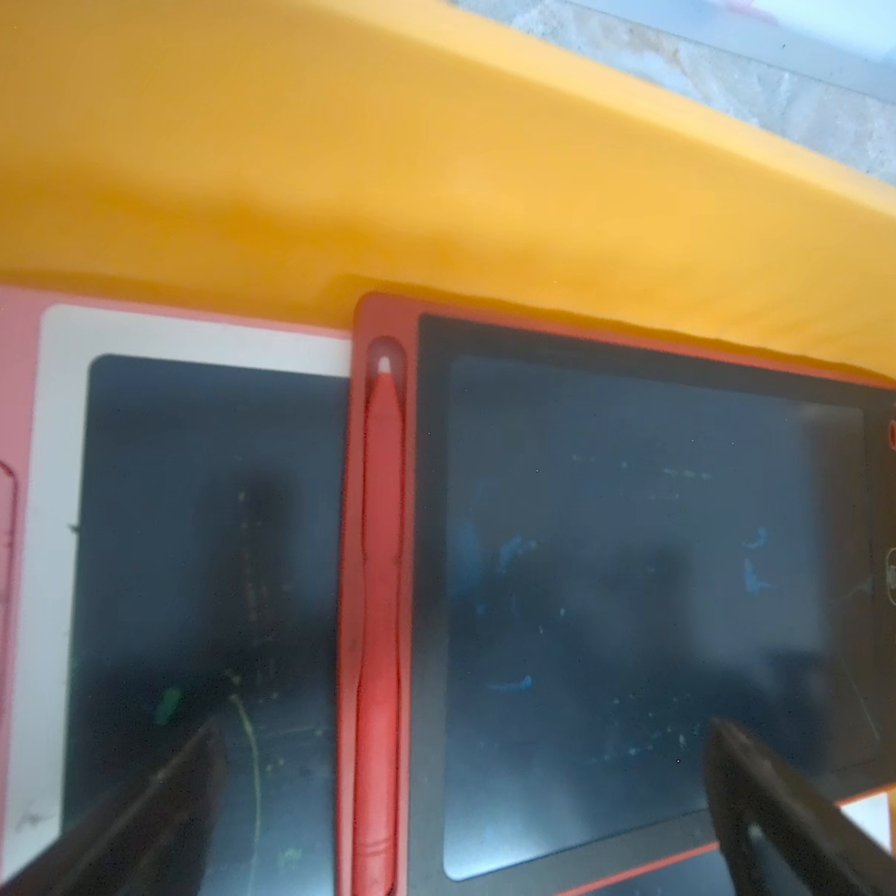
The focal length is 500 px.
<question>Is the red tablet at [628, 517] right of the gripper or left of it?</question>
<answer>right</answer>
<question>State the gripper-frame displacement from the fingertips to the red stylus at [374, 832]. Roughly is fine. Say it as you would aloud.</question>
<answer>twenty millimetres left, thirty millimetres down, one millimetre forward</answer>
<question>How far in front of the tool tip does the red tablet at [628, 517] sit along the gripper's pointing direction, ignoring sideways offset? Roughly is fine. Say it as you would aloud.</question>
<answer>fifty-seven millimetres</answer>
